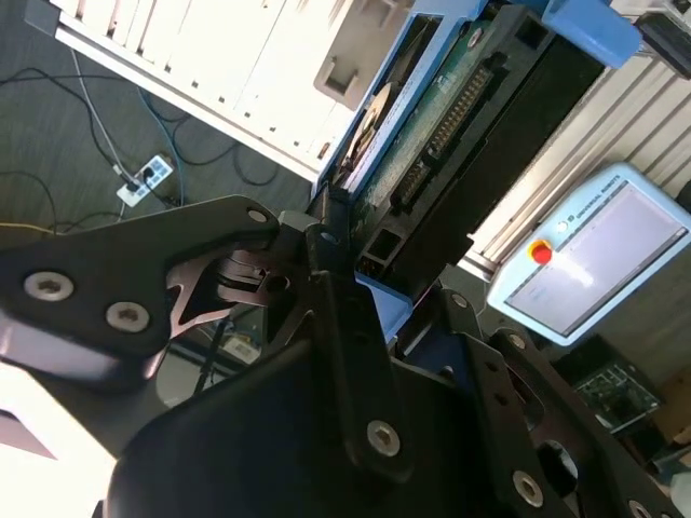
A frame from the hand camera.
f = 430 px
### What's the distance to the spot at pixel (671, 73) from the camera position?
[1] 256 mm [2] 386 mm [3] 580 mm
[3]

### Is the spot at pixel (67, 25) further back in the scene than the spot at pixel (270, 308)?
[1] No [2] Yes
[2]

### In this picture, how far from the camera is the spot at pixel (146, 146)?
[1] 1478 mm [2] 566 mm [3] 914 mm [4] 350 mm
[1]

### Find out if the spot at pixel (414, 171) is farther than 50 mm from the camera
[1] No [2] Yes
[2]

